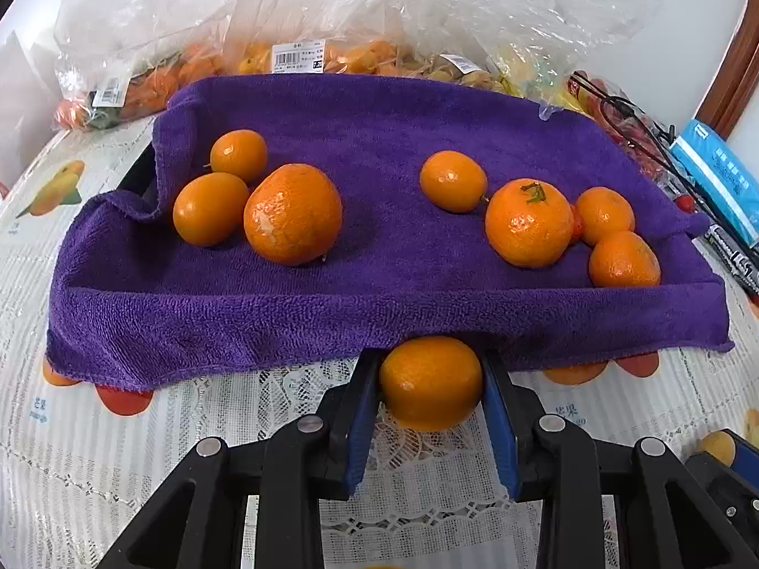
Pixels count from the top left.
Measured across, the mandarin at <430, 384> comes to 3.2 cm.
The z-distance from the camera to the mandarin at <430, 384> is 9.7 cm.
